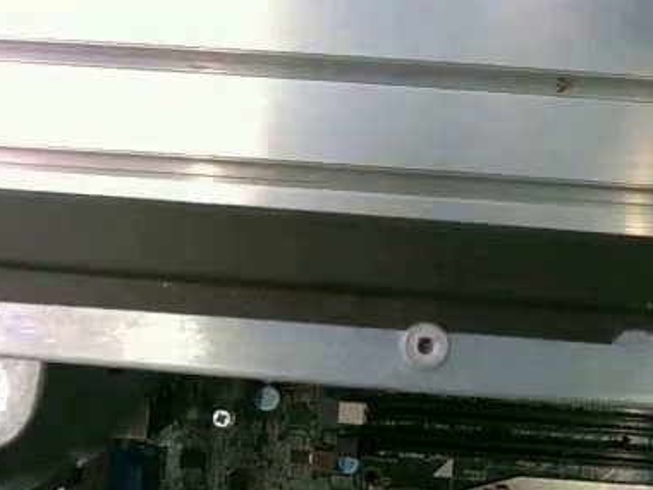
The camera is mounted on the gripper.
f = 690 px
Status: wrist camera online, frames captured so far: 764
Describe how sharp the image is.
Somewhat soft and low-resolution
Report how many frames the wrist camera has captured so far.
The wrist camera has captured 764 frames so far.
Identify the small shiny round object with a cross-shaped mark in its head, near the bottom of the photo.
It is a cross-head screw.
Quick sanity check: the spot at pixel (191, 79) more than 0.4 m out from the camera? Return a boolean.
false
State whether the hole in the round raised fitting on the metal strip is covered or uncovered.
Uncovered
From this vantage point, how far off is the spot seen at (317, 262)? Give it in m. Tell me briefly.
0.073 m.
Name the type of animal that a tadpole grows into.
A tadpole grows into a frog or a toad.
